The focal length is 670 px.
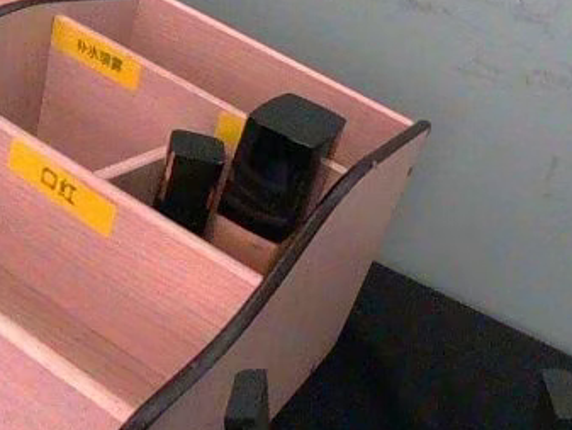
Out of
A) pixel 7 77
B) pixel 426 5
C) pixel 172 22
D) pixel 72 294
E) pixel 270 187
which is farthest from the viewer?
pixel 426 5

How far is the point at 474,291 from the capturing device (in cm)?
43.8

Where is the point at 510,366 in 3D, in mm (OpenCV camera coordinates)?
(133, 90, 388)

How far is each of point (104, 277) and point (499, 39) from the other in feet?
0.821

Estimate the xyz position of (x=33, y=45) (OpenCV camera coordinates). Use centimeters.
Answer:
(-11.0, -7.5, 30.5)

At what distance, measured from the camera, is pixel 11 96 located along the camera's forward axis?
311mm

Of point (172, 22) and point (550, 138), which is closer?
point (172, 22)

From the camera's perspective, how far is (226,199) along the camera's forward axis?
0.240 meters

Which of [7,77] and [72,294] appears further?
[7,77]

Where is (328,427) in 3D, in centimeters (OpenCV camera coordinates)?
(2.0, 9.8, 31.4)

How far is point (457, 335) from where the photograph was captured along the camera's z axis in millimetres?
398

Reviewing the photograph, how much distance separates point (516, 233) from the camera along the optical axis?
0.408 meters

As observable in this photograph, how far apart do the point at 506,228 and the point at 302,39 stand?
174 mm

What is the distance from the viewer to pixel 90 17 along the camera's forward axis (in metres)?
0.324

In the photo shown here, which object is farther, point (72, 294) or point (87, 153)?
point (87, 153)

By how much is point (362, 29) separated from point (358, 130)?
0.382 feet

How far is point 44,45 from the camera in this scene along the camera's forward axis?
0.310 metres

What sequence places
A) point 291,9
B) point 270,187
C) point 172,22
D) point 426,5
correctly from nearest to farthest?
point 270,187
point 172,22
point 426,5
point 291,9

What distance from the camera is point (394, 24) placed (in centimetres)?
38.7

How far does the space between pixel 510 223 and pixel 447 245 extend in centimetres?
4.4

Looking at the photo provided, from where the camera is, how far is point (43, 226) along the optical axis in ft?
0.858

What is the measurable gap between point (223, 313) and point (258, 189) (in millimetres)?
43

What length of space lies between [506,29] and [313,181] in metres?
0.192
